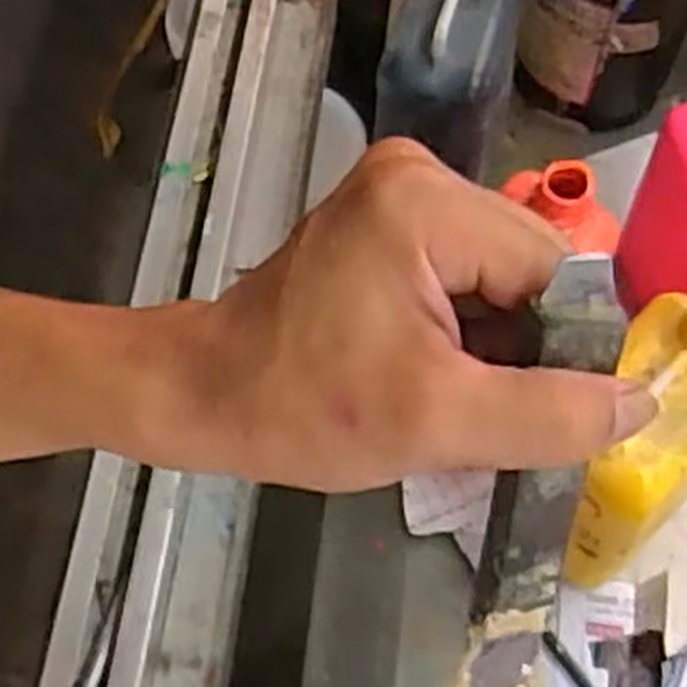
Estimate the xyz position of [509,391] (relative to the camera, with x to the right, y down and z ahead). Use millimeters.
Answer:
(38, 11, 255)

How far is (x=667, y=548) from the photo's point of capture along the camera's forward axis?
586 mm

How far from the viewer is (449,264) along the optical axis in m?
0.262

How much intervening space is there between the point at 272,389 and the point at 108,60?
5.018 feet

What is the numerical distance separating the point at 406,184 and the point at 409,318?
0.032 metres

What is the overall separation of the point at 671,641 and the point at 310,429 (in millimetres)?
372

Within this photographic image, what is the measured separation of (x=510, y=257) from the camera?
10.48 inches

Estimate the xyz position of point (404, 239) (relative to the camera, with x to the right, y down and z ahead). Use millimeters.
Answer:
(14, -25, 261)

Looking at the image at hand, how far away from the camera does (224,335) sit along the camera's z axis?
0.278 metres

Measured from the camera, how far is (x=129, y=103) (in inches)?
62.00

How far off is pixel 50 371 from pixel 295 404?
75mm

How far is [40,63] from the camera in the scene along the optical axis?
5.706ft

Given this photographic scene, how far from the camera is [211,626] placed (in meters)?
0.582

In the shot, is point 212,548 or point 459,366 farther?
point 212,548

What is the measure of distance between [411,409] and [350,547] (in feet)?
1.174

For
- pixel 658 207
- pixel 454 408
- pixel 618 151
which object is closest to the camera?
pixel 454 408

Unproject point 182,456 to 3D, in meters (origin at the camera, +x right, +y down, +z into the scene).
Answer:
(-0.041, 0.029, 0.286)

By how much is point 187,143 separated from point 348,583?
0.297 metres

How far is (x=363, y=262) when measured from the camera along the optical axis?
262mm

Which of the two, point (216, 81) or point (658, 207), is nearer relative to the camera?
point (658, 207)

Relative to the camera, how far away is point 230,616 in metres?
0.587

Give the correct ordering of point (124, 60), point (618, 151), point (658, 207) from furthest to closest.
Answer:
point (124, 60) → point (618, 151) → point (658, 207)
